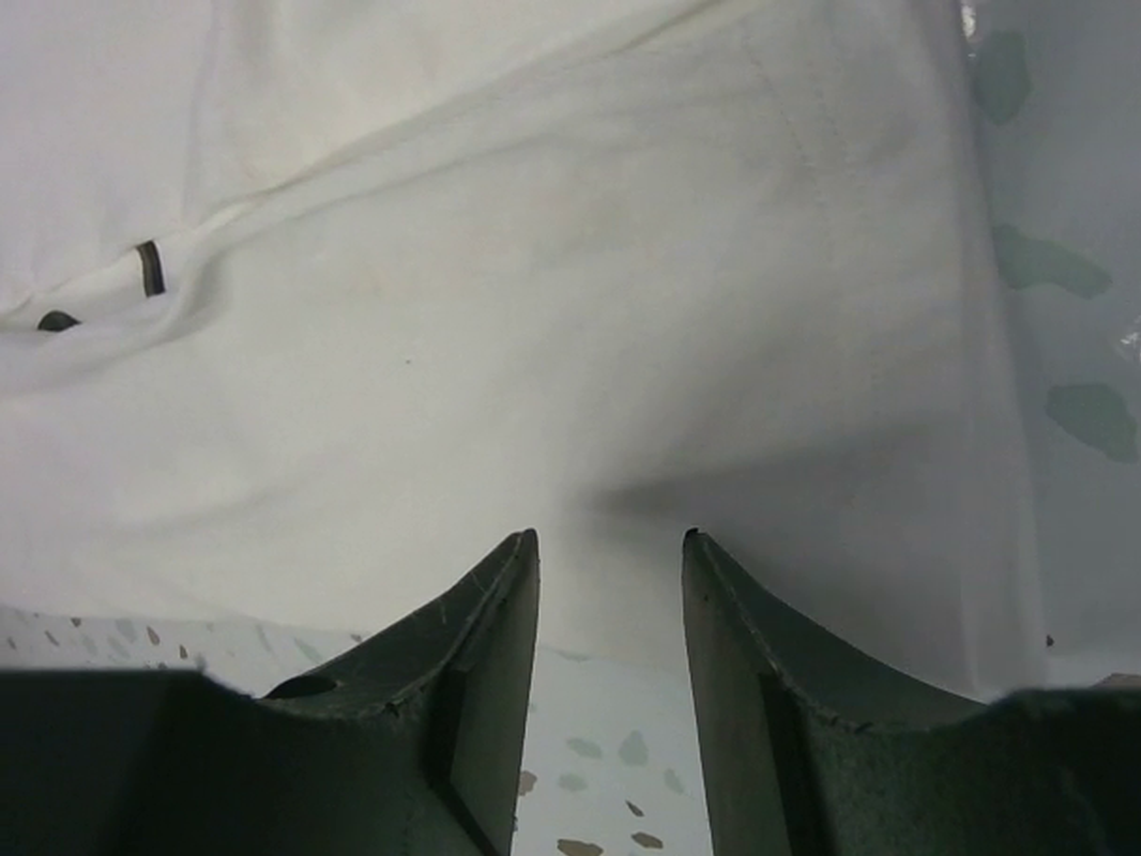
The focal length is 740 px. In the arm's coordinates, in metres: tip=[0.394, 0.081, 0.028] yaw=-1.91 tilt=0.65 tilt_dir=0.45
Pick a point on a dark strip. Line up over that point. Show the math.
Dark strip: at (152, 267)
Spot straight below the gripper: (646, 515)
Error right in the image ≈ -0.159 m
Error up in the image ≈ 0.040 m
Image right, in the arm's axes = (cos(yaw), sin(yaw)) = (cos(-1.91), sin(-1.91)) = (-0.333, -0.943)
Image up, in the arm's axes = (-sin(yaw), cos(yaw)) = (0.943, -0.333)
Move = error right × image right + error up × image up = -0.159 × (-0.333, -0.943) + 0.040 × (0.943, -0.333) = (0.091, 0.137) m
New position = tip + move = (0.394, 0.081) + (0.091, 0.137) = (0.485, 0.218) m
Distance to move = √(0.091² + 0.137²) = 0.164 m
Lined up already (within 0.02 m)? 0.164 ≥ 0.02, so no
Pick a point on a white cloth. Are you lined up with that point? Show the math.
White cloth: at (652, 280)
Spot straight below the gripper: (646, 515)
Error right in the image ≈ 0.002 m
Error up in the image ≈ 0.052 m
Image right, in the arm's axes = (cos(yaw), sin(yaw)) = (cos(-1.91), sin(-1.91)) = (-0.333, -0.943)
Image up, in the arm's axes = (-sin(yaw), cos(yaw)) = (0.943, -0.333)
Move = error right × image right + error up × image up = 0.002 × (-0.333, -0.943) + 0.052 × (0.943, -0.333) = (0.048, -0.019) m
New position = tip + move = (0.394, 0.081) + (0.048, -0.019) = (0.442, 0.062) m
Distance to move = √(0.048² + (-0.019)²) = 0.052 m
Lined up (within 0.02 m)? 0.052 ≥ 0.02, so no
